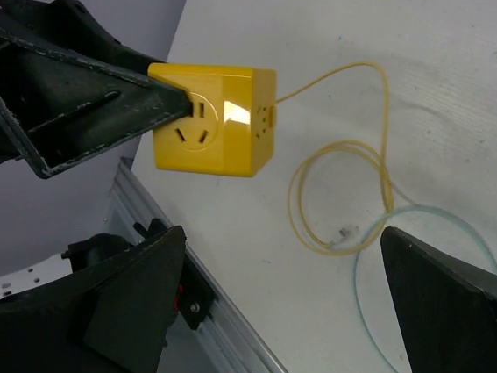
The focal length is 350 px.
Relative to my gripper, is the yellow cube-shaped plastic socket adapter at (227, 139) on the left or the right? Answer: left
With 30 millimeters more along my pointing direction, would I still be short of the yellow cube-shaped plastic socket adapter at (227, 139)? Reply YES or NO. Answer: YES
